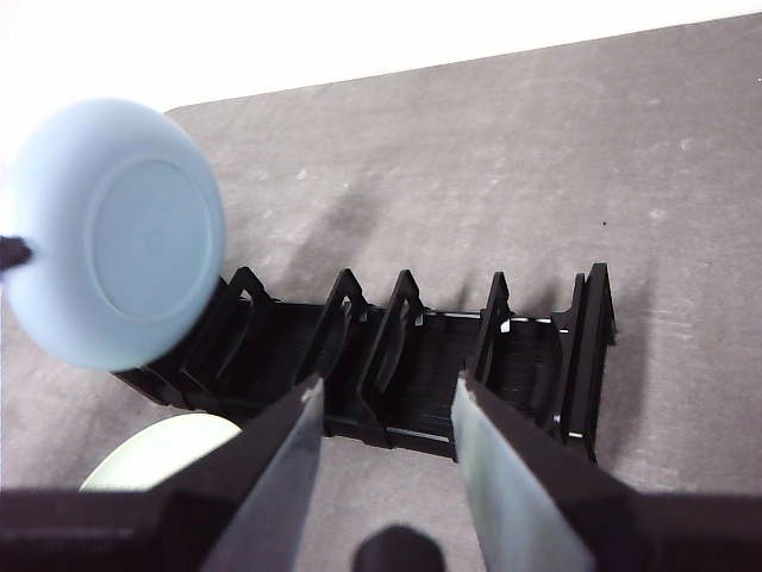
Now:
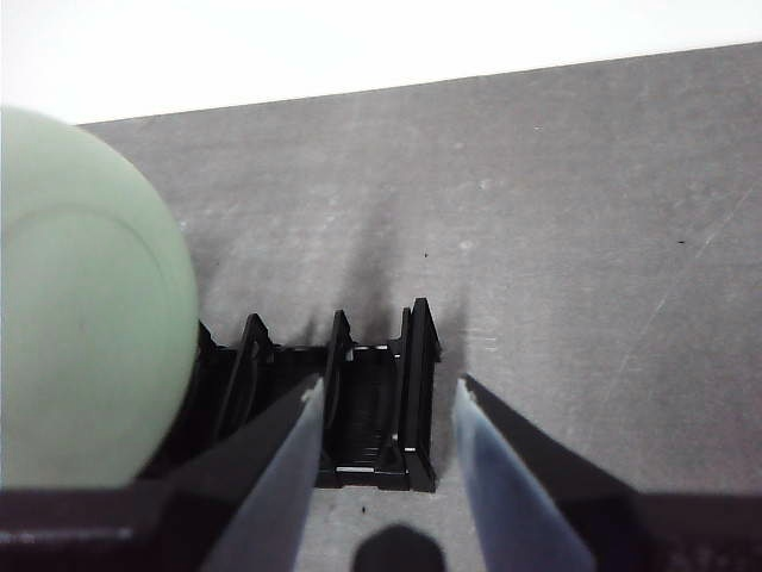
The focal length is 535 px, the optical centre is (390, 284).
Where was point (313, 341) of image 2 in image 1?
[466, 308]
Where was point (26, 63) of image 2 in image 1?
[219, 33]
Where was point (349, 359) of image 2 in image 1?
[504, 330]
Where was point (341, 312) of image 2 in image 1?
[500, 275]
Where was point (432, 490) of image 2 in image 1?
hidden
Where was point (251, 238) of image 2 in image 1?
[409, 201]
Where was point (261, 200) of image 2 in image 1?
[422, 163]
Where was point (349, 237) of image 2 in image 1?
[514, 202]
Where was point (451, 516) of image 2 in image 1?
hidden
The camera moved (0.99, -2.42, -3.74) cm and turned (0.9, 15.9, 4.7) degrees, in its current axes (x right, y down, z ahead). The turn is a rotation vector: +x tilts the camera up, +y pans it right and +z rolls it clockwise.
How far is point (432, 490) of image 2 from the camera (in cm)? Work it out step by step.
Same point in image 1: hidden, so can't triangulate
Depth by eye ≈ 38.4 cm
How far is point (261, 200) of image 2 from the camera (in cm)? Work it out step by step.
Same point in image 1: (422, 163)
Lens distortion: small
With the camera's turn undone = (422, 163) rotated by (-0.9, -15.9, -4.7) degrees = (262, 173)
Parallax in y = 173 - 200 = -27 px
Pixels from centre = 173 - 284 = -111 px
Depth = (focal length * move down - pixels from centre * move ahead) / parallax = (535 * (-2.42) - (-111) * (-3.74)) / (-27) = (-1294.7 - 415.14) / (-27) = -1709.84 / (-27) = 63.3 cm
